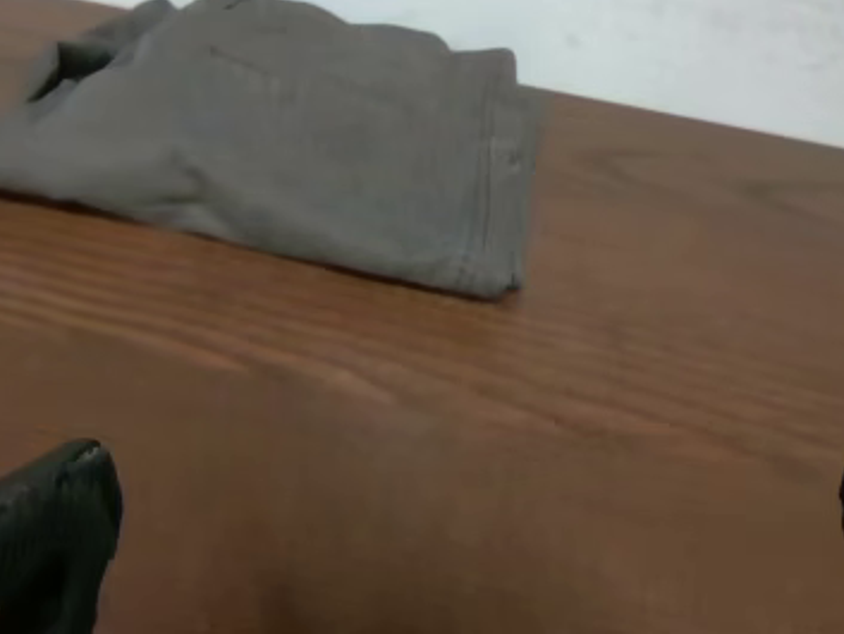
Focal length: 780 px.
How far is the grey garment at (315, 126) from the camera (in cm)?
44.6
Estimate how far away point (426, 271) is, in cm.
37.4
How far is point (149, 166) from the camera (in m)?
0.369
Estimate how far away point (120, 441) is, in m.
0.283
